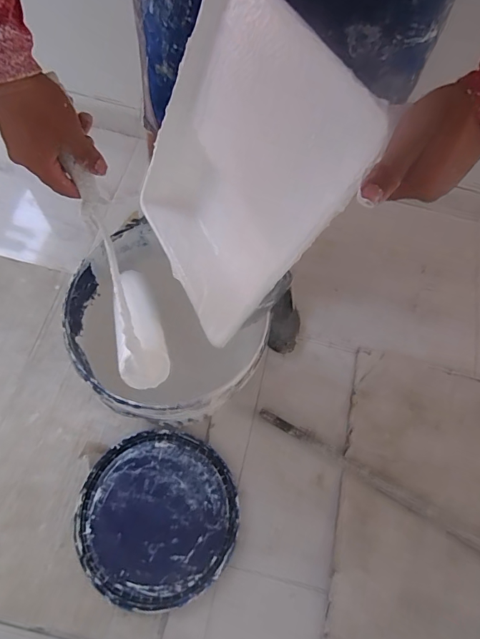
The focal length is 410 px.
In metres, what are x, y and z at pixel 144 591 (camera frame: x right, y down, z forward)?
(-0.178, 0.502, 0.780)

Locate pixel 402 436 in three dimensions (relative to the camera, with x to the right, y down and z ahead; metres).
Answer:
(0.356, 0.255, 0.927)

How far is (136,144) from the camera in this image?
3.789ft

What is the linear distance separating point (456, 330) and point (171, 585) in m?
0.850

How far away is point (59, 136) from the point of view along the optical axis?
0.389 metres

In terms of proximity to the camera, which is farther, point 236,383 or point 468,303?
point 468,303

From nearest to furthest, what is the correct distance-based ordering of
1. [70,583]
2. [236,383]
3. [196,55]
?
[196,55]
[236,383]
[70,583]

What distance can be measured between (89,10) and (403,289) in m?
1.036

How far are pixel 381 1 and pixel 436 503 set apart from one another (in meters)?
0.892

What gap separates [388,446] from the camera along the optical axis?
36.10 inches

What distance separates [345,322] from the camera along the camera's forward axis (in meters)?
1.009

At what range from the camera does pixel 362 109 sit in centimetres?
33.0

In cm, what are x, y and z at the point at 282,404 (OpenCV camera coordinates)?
(9.3, 18.9, 93.1)

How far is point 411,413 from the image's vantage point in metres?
0.949

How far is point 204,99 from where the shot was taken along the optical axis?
1.621ft

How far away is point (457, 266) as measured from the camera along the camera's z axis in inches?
43.04

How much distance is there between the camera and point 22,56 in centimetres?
34.1

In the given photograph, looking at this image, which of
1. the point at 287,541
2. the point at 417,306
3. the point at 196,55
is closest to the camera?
the point at 196,55

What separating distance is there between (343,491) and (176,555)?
0.361 meters

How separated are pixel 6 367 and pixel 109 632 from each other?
0.559 m

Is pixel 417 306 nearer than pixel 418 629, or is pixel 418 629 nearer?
pixel 418 629

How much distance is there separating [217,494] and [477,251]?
0.906 m

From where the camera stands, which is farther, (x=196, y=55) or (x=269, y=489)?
(x=269, y=489)
